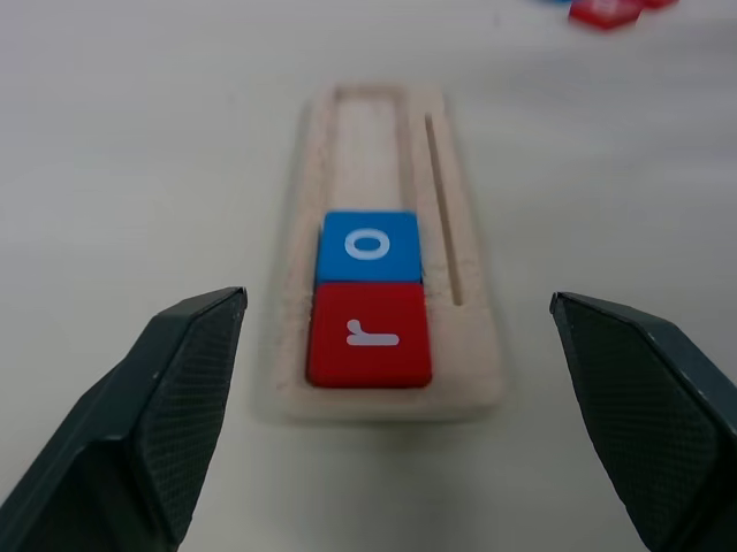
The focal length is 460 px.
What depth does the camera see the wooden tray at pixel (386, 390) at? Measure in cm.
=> 12.3 centimetres
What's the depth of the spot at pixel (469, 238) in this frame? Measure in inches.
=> 6.5 inches
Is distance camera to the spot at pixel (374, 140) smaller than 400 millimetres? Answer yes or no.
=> yes
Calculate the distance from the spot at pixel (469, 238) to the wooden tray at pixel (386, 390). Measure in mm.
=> 70 millimetres
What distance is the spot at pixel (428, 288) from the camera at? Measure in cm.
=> 14.8 centimetres
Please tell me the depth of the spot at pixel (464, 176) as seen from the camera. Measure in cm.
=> 19.4 centimetres
